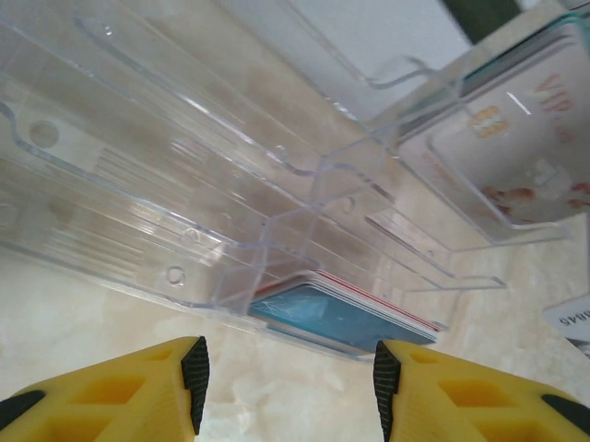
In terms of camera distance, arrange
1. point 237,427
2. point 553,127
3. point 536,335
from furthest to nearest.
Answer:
point 536,335, point 237,427, point 553,127

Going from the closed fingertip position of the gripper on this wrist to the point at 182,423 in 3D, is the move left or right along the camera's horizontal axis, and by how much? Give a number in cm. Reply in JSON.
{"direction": "left", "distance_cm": 2.3}

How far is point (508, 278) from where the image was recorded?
0.34 metres

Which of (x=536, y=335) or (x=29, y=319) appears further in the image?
(x=536, y=335)

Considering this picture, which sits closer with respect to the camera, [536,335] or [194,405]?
[194,405]

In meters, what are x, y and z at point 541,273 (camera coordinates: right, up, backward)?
(0.271, -0.052, -0.385)

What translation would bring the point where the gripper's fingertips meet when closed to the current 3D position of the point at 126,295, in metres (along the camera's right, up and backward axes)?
(-0.063, 0.007, -0.044)

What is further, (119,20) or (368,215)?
(368,215)

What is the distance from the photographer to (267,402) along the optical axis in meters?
0.17

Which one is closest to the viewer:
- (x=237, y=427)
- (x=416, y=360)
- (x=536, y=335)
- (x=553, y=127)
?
(x=416, y=360)

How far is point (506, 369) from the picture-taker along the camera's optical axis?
1.080 ft

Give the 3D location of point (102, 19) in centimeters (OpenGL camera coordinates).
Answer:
(-7.0, 7.7, -13.5)

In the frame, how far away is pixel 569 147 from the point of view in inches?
4.72

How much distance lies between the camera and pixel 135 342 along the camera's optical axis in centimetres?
13.9

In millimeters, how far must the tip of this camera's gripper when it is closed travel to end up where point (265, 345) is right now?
85

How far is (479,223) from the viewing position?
0.16 meters

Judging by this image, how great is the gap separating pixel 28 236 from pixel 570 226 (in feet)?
1.78

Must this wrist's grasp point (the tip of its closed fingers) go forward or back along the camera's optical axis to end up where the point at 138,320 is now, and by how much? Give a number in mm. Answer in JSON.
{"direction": "forward", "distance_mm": 46}

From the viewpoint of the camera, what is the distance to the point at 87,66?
0.13m

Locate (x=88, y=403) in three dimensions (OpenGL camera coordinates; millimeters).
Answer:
(-35, -31, -62)

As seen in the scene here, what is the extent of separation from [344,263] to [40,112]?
156 millimetres

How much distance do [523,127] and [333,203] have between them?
103 millimetres

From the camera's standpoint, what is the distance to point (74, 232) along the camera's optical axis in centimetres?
12.8

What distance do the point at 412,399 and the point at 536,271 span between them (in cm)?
38.6

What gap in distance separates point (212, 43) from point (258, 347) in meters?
0.14

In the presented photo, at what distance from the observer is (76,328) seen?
127mm

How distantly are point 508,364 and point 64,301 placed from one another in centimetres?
36.4
